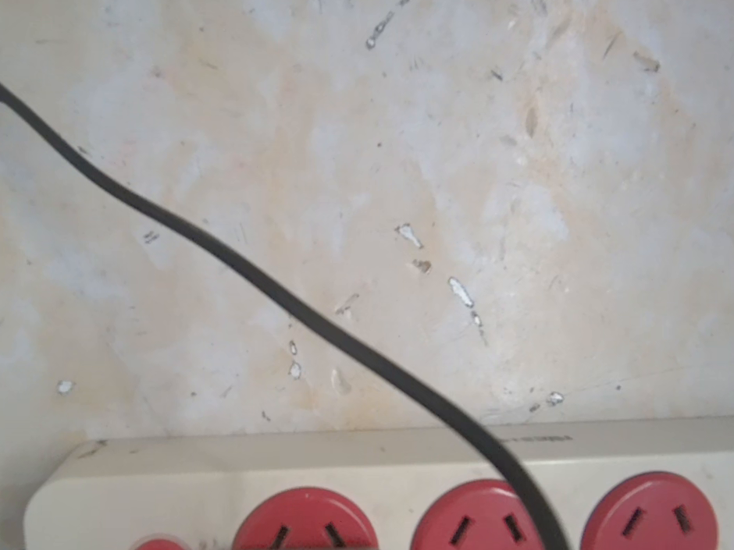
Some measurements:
Q1. Give an estimate of the distance between the cream power strip at (664, 455) and pixel (593, 232).
Options: 3.6 cm | 5.7 cm | 2.2 cm
A1. 5.7 cm

Q2. Taking depth into account, what's the distance between pixel (301, 467) and pixel (360, 161)?
Options: 7.4 cm | 10.5 cm
A2. 7.4 cm

Q3. Depth check: which is nearer the camera, pixel (678, 508) or pixel (593, 232)?
Options: pixel (678, 508) | pixel (593, 232)
A3. pixel (678, 508)

Q4. Can you tell me which is farther away, pixel (242, 130) or pixel (301, 467)?
Options: pixel (242, 130) | pixel (301, 467)
A4. pixel (242, 130)

Q5. Find which of pixel (216, 26) and pixel (500, 275) lies farther from the camera.
Options: pixel (216, 26) | pixel (500, 275)
A5. pixel (500, 275)

Q6. Where along the depth axis is the cream power strip at (664, 455), counting from the camera?
Options: 27.6 cm | 6.7 cm | 13.6 cm | 3.3 cm
A6. 13.6 cm

